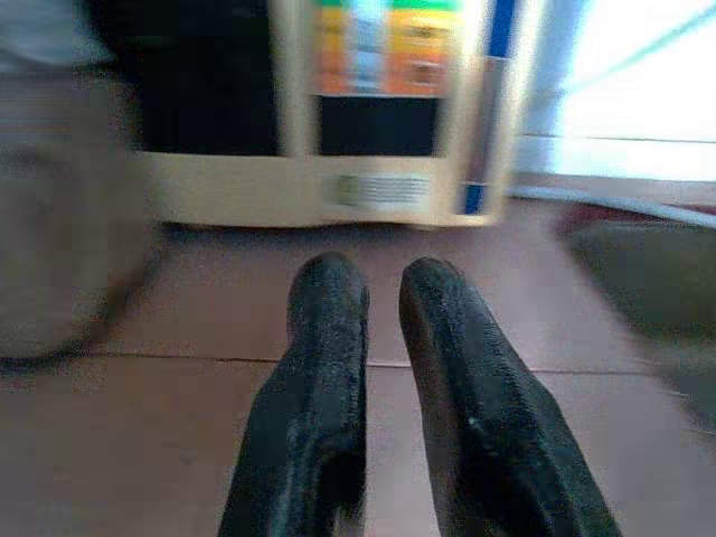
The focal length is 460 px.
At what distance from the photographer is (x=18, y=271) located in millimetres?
168

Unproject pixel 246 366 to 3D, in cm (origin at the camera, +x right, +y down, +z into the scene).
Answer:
(-5.2, 4.3, 20.2)

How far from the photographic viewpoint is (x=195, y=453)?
0.539 ft

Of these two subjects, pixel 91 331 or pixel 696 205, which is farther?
pixel 696 205

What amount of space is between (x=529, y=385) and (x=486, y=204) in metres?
0.228

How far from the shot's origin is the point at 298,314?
7.9 centimetres

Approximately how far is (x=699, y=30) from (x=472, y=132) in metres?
0.277

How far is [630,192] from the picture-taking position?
0.408m

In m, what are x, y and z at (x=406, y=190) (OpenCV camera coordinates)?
(0.026, -0.047, 0.265)

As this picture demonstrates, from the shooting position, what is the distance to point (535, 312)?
25.0 centimetres

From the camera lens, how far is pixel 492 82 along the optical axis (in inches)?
9.36

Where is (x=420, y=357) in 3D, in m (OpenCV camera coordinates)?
(0.010, 0.015, 0.079)

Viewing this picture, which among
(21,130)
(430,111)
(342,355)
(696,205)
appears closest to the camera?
(342,355)

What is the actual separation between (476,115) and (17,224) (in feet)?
0.712

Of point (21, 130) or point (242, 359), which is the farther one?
point (242, 359)

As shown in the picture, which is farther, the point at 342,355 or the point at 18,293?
the point at 18,293

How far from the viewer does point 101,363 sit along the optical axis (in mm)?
198

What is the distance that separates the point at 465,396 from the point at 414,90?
20.8cm

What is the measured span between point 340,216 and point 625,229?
24.4cm

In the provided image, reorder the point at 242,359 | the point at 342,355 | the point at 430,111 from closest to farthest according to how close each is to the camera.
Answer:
the point at 342,355 < the point at 242,359 < the point at 430,111

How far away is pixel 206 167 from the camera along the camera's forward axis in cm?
25.2

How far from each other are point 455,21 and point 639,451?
0.689ft

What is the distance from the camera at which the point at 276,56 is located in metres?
0.224
